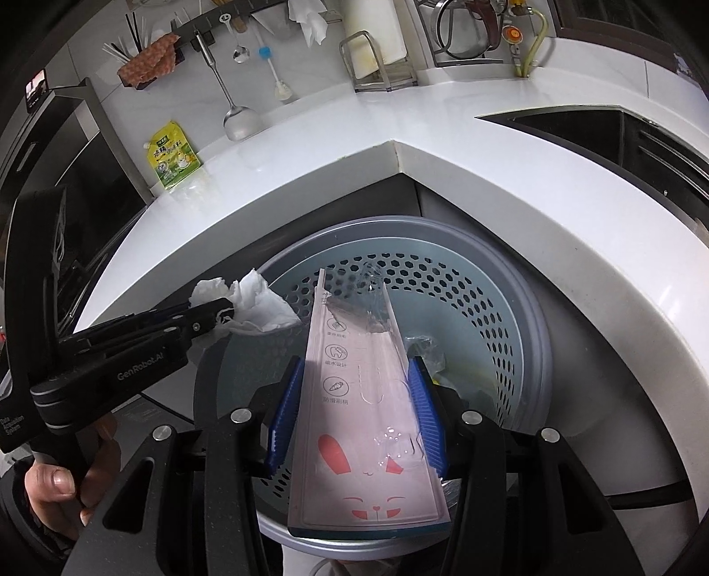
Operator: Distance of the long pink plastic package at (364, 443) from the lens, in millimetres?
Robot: Approximately 92 millimeters
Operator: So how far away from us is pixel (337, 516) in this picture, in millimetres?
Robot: Approximately 65 millimeters
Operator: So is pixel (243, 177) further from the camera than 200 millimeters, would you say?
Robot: Yes
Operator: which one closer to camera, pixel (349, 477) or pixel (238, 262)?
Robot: Pixel (349, 477)
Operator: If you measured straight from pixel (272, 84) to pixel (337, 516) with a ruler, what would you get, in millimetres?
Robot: Approximately 836 millimeters
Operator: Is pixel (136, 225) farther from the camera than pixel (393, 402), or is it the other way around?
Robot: Pixel (136, 225)
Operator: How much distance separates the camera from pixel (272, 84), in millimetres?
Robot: Approximately 534 millimeters
